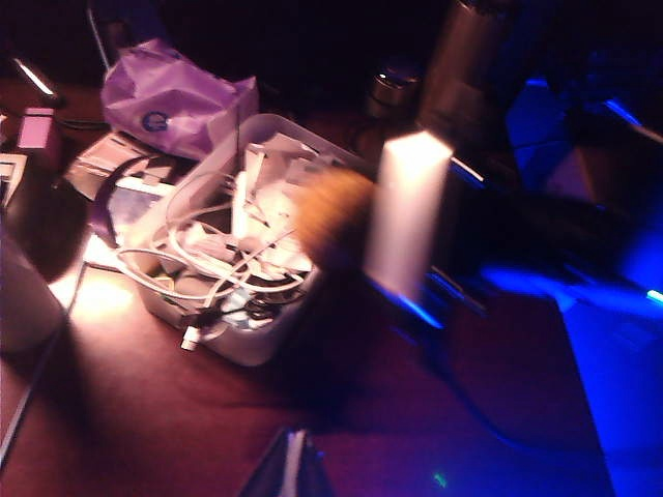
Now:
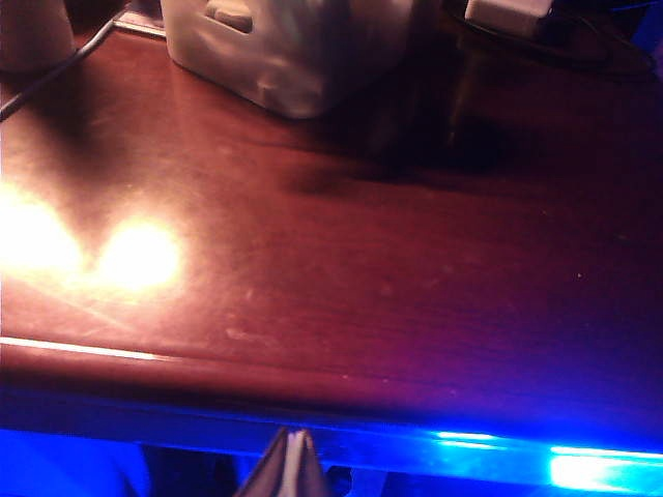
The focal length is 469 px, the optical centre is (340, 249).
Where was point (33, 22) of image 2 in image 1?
[27, 324]
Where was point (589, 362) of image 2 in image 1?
out of view
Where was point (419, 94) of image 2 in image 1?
[346, 311]
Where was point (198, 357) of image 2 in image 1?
out of view
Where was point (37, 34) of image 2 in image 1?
[31, 328]
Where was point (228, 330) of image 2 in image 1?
out of view
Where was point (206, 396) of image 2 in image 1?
out of view
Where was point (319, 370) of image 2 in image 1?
out of view
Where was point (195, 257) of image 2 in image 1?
out of view
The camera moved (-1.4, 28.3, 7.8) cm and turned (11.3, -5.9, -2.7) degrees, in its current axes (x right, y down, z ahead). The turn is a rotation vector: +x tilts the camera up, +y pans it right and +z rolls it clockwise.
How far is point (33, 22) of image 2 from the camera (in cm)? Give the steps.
Same point in image 1: (27, 324)
Lens distortion: small
Without the rotation = (27, 324) rotated by (-11.3, 5.9, 2.7) degrees = (75, 401)
Shift in y = 401 - 22 = 379 px
Pixels from centre = 401 - 249 = 152 px
Depth = (focal length × move down - pixels from centre × move ahead) / shift = (469 × 28.3 - 152 × 7.8) / 379 = (13272.7 - 1185.6) / 379 = 12087.1 / 379 = 31.9 cm
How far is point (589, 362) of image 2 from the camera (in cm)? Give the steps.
Same point in image 1: out of view, so can't triangulate
Depth by eye ≈ 22.2 cm
